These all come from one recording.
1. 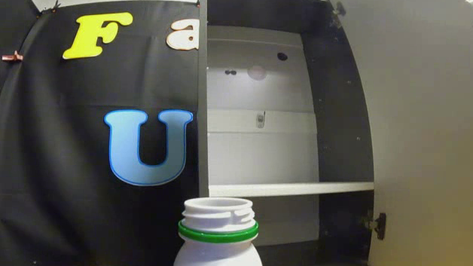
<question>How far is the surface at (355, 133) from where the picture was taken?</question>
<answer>54.1 centimetres</answer>
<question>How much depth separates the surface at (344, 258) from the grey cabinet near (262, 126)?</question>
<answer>26.7 centimetres</answer>
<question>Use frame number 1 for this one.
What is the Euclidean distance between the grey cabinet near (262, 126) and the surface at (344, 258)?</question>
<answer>47.5 centimetres</answer>
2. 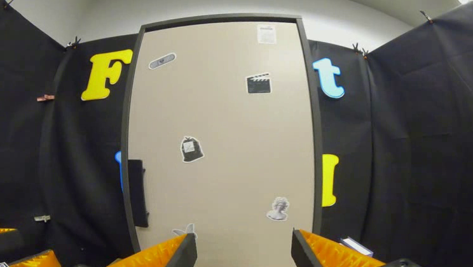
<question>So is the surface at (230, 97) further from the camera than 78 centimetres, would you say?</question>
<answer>no</answer>
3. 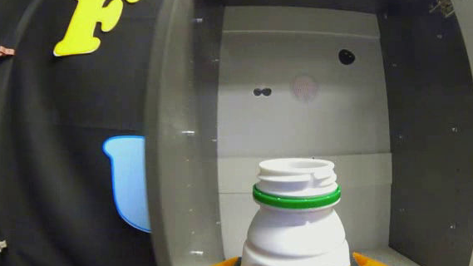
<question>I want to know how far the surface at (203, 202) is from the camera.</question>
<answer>37.3 centimetres</answer>
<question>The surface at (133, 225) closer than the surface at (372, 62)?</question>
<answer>no</answer>
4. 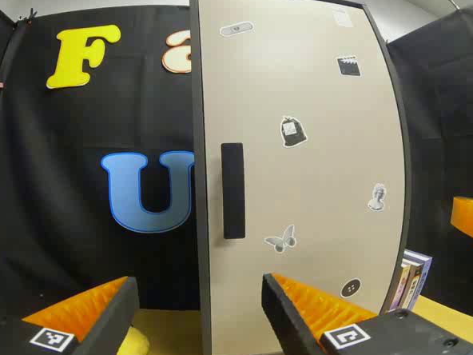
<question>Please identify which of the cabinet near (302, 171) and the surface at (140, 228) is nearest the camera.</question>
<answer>the cabinet near (302, 171)</answer>
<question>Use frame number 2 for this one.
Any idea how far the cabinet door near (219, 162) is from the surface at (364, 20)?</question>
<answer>208.5 centimetres</answer>
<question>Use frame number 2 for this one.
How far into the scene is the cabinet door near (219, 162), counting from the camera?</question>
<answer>33.4 centimetres</answer>
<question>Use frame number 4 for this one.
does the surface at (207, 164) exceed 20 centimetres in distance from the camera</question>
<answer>yes</answer>
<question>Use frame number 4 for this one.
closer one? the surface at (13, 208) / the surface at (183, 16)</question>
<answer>the surface at (13, 208)</answer>
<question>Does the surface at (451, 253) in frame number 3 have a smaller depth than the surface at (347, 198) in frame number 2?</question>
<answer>yes</answer>
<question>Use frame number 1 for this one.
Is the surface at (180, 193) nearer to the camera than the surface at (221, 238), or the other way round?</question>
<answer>the surface at (221, 238)</answer>
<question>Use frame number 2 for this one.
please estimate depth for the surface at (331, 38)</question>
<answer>122.7 centimetres</answer>
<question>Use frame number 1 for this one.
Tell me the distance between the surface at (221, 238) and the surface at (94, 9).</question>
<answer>132.7 centimetres</answer>
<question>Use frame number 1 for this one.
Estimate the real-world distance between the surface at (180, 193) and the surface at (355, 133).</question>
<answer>58.9 centimetres</answer>
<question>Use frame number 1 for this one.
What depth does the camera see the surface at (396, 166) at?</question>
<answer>38.7 centimetres</answer>
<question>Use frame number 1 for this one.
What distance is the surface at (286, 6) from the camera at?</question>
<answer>66.6 centimetres</answer>
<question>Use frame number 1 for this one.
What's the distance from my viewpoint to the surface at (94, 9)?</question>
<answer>91.4 centimetres</answer>
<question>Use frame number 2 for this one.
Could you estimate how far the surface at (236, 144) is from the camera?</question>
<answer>33.5 centimetres</answer>
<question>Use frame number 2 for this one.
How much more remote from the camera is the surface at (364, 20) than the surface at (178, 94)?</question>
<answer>102.3 centimetres</answer>
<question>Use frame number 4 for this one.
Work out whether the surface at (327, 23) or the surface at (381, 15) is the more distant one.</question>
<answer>the surface at (381, 15)</answer>
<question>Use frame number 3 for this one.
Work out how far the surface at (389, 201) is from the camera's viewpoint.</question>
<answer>48.8 centimetres</answer>
